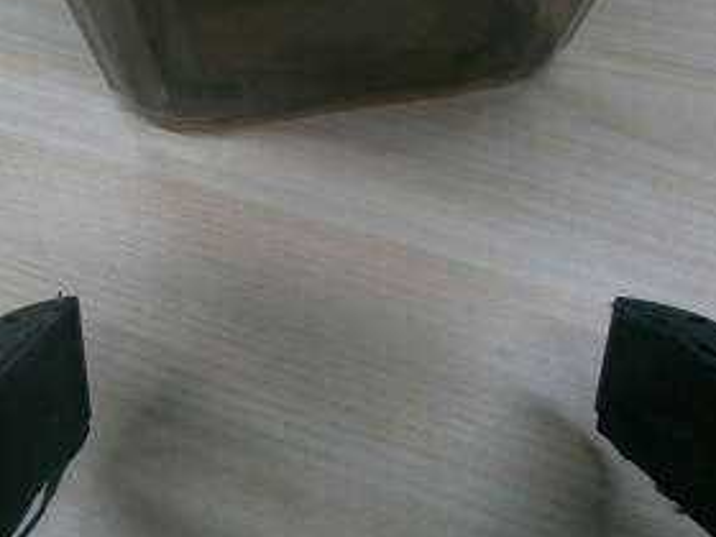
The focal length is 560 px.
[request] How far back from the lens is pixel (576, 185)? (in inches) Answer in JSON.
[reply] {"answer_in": 5.5}
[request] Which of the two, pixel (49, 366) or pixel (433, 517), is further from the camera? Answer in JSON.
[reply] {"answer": "pixel (433, 517)"}
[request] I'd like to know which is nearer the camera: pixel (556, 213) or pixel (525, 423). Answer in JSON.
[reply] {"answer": "pixel (525, 423)"}
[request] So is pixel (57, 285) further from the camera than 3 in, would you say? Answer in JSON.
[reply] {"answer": true}
